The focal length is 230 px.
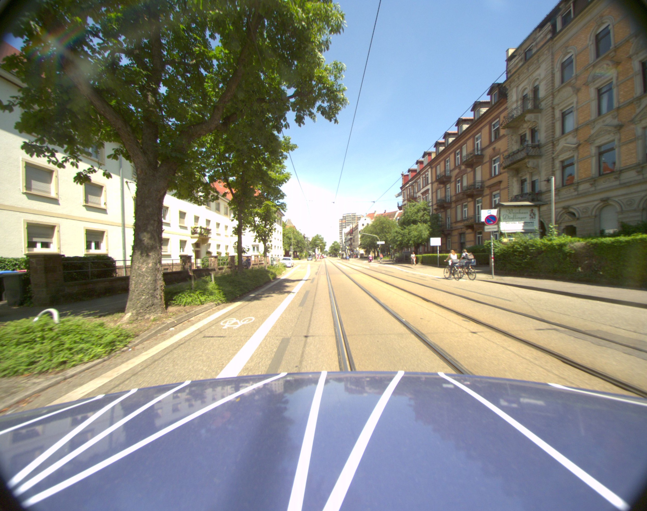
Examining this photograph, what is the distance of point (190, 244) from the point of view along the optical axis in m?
25.0

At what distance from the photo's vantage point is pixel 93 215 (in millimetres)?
14506

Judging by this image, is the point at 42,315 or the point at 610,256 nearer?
the point at 42,315

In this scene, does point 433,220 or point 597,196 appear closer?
point 597,196

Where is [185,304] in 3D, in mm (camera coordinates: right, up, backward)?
(-4255, -1404, -6946)

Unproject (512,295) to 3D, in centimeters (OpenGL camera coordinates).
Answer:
(673, -135, -817)

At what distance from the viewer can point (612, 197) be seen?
1362cm

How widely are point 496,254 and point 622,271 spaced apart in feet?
20.4

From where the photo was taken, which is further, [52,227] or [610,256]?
[52,227]

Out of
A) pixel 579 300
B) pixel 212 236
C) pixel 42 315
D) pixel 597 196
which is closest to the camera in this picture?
pixel 42 315

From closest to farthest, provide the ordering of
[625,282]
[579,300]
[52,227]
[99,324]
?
[99,324]
[579,300]
[625,282]
[52,227]

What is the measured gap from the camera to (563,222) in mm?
16571

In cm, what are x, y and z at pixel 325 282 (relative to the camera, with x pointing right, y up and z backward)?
(5, -140, -1311)

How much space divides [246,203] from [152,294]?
8.08 meters

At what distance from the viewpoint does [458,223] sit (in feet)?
96.6

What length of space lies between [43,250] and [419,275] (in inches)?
861

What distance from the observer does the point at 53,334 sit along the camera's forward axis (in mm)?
3784

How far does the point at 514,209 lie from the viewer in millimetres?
14904

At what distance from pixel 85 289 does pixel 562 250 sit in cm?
2016

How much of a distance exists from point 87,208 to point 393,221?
61.0 metres

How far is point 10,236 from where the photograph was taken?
419 inches

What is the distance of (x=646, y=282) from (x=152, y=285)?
15.9 meters

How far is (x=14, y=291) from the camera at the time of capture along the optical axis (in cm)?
721
